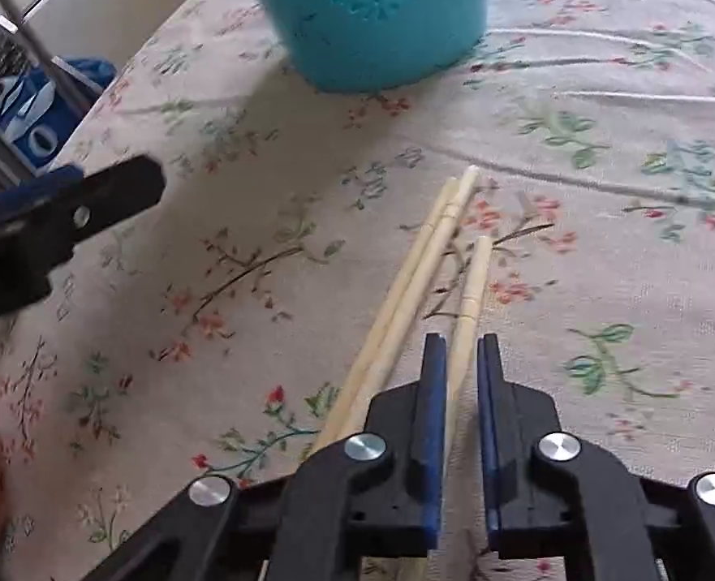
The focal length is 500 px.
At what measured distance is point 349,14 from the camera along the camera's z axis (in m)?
0.172

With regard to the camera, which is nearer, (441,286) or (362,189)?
(441,286)

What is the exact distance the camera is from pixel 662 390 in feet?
0.367

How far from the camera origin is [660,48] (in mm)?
166

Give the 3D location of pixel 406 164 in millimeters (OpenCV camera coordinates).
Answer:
(18, -47, 181)

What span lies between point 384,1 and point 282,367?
13.7cm

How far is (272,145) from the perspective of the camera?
21.3cm

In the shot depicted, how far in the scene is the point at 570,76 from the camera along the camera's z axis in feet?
0.575

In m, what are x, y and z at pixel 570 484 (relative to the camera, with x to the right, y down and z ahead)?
(0.031, 0.031, 0.068)

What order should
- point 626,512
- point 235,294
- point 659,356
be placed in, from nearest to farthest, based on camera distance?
point 626,512 < point 659,356 < point 235,294

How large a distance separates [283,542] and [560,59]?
202mm

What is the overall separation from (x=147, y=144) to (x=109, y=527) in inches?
7.51

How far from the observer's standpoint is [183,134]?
0.792 ft

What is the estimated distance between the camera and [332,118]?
208 mm

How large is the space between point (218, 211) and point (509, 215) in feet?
0.388

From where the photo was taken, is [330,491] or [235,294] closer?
[330,491]

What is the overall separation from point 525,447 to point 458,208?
10.0 cm

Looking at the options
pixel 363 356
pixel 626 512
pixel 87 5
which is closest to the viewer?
pixel 626 512

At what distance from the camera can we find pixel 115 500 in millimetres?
152

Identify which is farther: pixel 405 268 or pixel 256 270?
pixel 256 270

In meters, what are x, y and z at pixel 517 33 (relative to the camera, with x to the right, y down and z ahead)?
(0.070, -0.118, 0.199)

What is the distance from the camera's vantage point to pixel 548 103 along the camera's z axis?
0.173 m

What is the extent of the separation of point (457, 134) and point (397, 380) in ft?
0.317
